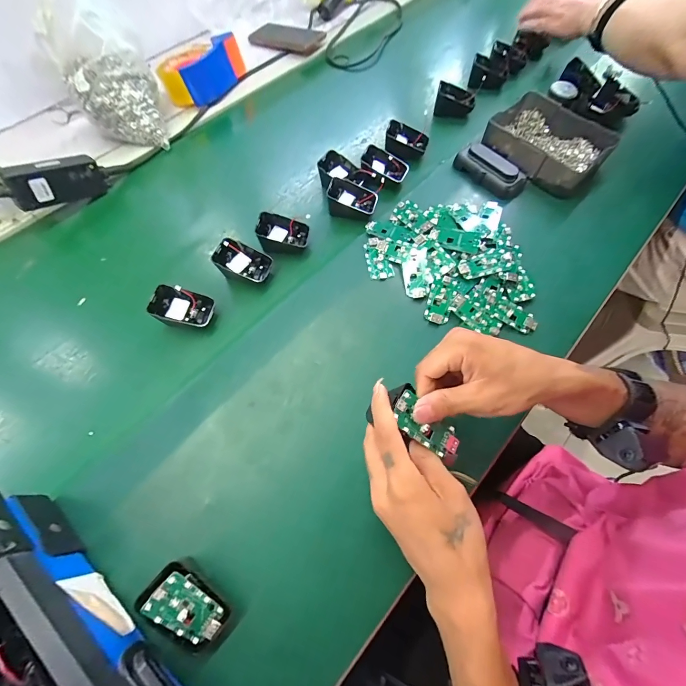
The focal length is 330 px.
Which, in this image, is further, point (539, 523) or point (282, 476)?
point (539, 523)

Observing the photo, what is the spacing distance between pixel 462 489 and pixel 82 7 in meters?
0.724

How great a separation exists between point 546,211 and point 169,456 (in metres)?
0.580

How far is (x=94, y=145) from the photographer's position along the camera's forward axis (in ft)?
1.985

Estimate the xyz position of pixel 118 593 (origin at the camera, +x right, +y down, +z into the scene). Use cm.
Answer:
(-19.5, 21.8, 28.7)

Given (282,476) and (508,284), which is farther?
(508,284)

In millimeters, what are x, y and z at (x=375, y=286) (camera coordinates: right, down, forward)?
(42, -73, 430)

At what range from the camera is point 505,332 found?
396mm

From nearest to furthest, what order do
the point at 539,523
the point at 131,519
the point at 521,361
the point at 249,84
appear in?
the point at 521,361 → the point at 131,519 → the point at 539,523 → the point at 249,84

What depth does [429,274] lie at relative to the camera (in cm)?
42.0

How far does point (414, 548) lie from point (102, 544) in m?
0.285

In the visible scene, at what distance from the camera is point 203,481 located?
0.325 meters

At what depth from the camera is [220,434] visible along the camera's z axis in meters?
0.347

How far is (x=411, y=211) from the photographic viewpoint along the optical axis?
1.508ft

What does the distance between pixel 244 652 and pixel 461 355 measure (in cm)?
30.3

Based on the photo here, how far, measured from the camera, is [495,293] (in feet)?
1.345

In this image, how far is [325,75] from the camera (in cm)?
71.7

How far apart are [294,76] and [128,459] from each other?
79.4cm

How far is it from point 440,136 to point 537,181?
0.648 ft

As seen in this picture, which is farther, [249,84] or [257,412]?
[249,84]

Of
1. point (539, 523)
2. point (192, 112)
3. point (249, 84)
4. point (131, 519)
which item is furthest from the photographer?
point (249, 84)

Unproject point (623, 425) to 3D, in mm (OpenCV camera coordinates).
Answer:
(249, 73, 293)

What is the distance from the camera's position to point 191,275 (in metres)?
0.671
